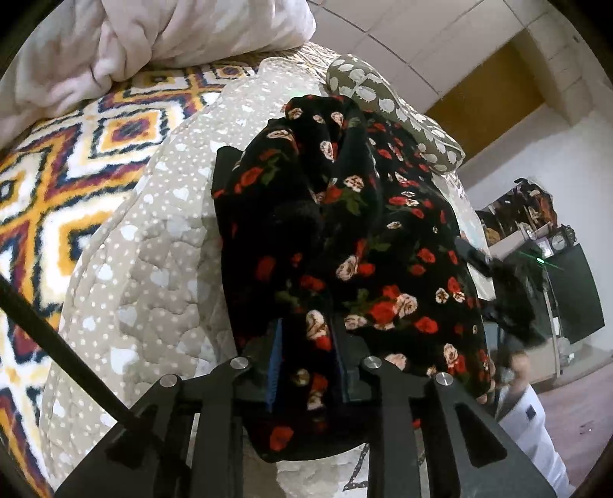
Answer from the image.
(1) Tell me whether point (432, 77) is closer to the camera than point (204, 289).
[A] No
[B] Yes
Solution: A
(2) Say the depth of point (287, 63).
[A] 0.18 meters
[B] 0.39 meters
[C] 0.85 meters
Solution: B
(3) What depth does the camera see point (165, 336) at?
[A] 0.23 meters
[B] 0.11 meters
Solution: B
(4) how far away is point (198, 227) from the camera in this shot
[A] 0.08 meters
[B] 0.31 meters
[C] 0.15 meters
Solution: C
